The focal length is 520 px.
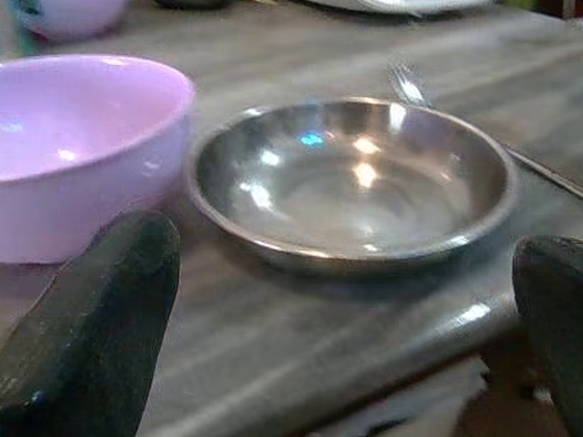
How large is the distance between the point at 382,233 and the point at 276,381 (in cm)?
9.7

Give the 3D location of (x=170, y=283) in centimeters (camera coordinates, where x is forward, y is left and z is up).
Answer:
(9.6, 2.2, -1.2)

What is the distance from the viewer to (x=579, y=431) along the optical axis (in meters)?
0.079

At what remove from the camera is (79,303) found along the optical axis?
67 millimetres

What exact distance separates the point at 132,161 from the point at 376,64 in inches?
12.87

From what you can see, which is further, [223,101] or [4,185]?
[223,101]

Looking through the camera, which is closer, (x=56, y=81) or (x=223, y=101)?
(x=56, y=81)

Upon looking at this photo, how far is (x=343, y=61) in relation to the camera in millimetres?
467

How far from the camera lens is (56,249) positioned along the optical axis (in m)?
0.198

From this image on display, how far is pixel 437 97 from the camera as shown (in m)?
0.392

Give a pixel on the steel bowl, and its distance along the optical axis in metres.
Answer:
(350,179), 0.281 metres

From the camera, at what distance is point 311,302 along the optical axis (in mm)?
211

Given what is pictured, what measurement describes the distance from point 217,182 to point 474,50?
0.360 metres

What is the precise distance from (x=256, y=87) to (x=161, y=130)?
234 mm

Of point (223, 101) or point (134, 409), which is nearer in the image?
point (134, 409)

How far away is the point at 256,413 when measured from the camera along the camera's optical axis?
170 millimetres

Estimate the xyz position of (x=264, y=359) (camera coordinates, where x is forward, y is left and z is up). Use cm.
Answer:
(18.7, 1.0, -5.1)

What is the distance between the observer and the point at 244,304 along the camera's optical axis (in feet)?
0.688
